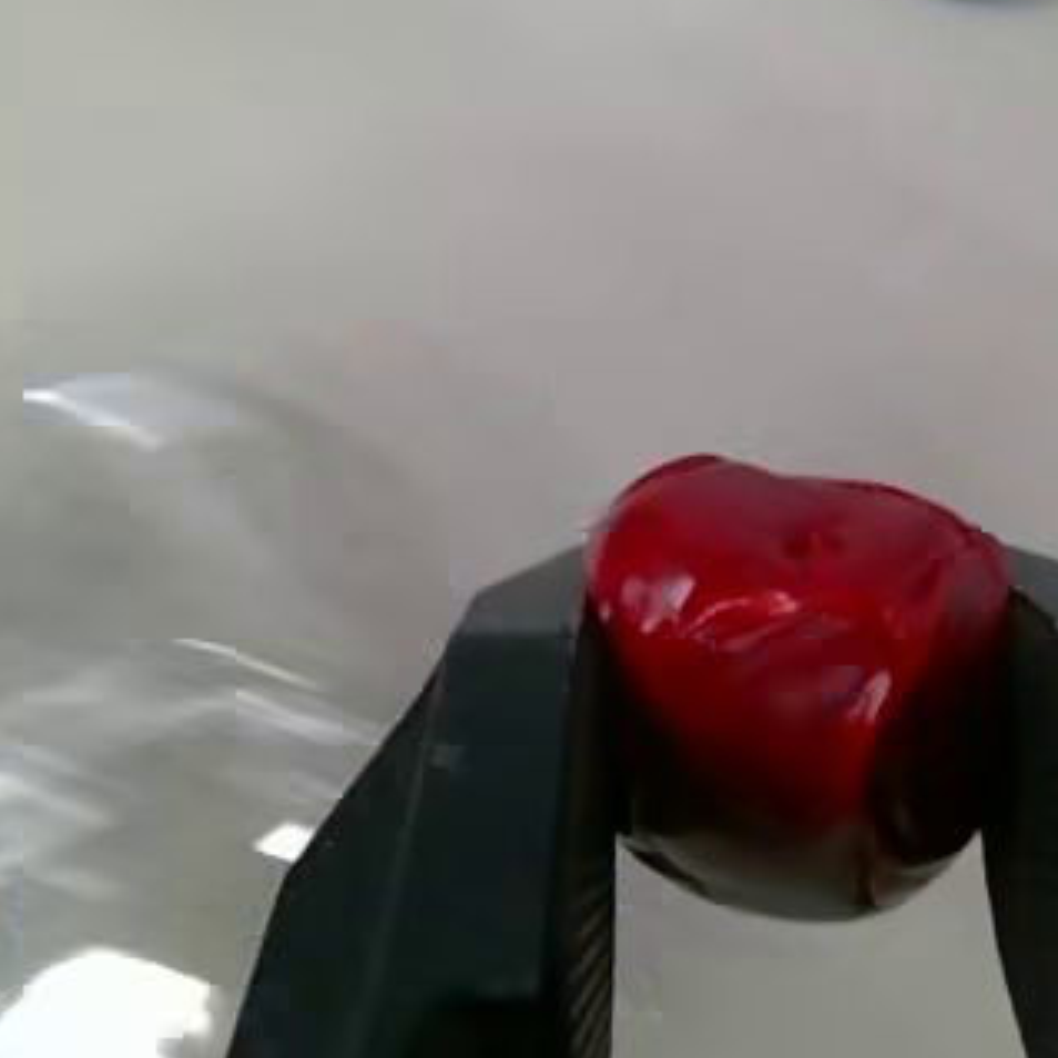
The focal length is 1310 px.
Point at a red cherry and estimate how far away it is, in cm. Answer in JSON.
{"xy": [800, 627], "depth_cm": 7.5}
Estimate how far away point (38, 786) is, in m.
0.27
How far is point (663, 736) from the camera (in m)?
0.08
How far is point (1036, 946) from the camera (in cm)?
7.5
